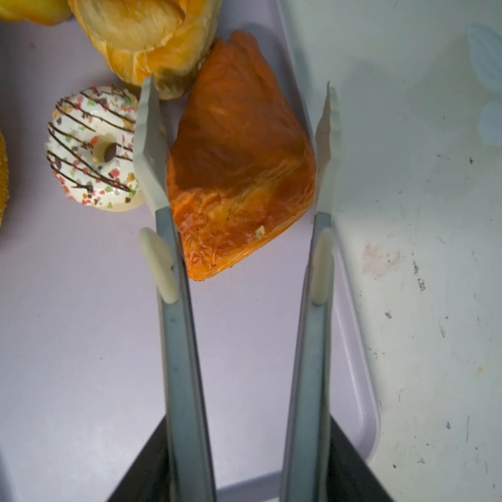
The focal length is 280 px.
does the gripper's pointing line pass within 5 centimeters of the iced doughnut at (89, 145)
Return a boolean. False
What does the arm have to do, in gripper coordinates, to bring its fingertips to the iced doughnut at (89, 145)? 8.8 centimeters left, then 7.0 centimeters up, then 11.8 centimeters forward
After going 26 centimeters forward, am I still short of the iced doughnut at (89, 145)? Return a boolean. False
